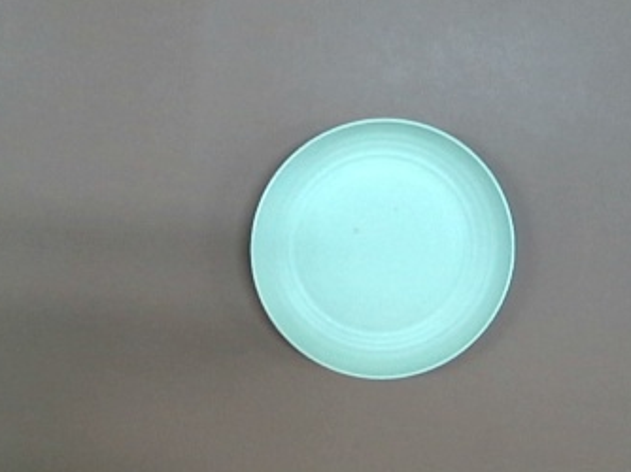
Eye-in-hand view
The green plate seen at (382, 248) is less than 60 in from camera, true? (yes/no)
Yes.
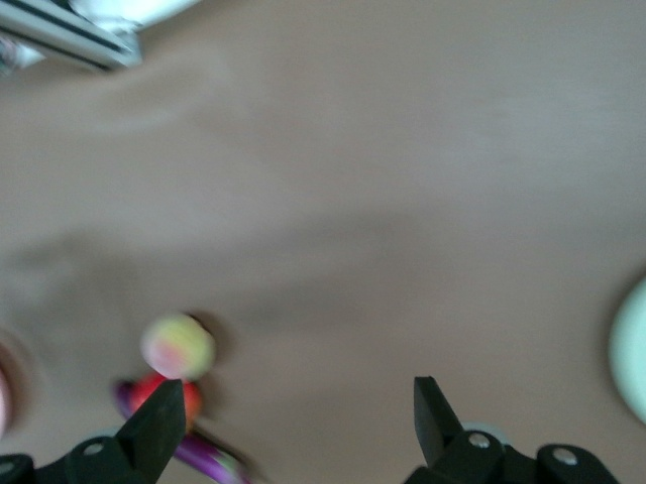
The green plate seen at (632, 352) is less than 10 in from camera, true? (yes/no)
No.
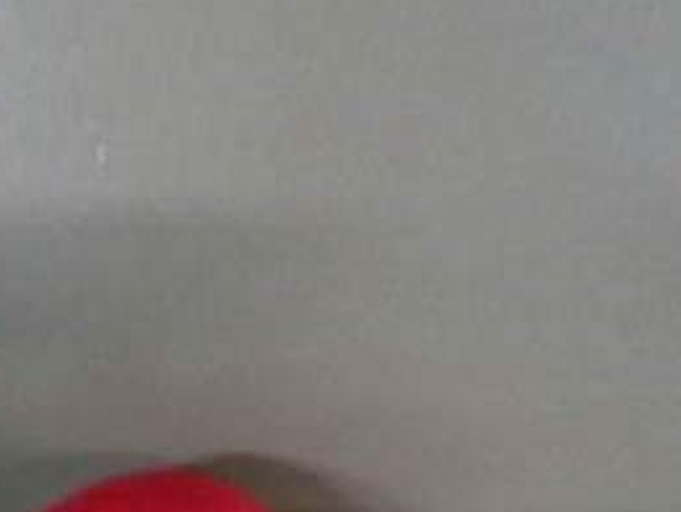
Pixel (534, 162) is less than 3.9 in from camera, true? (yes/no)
No.
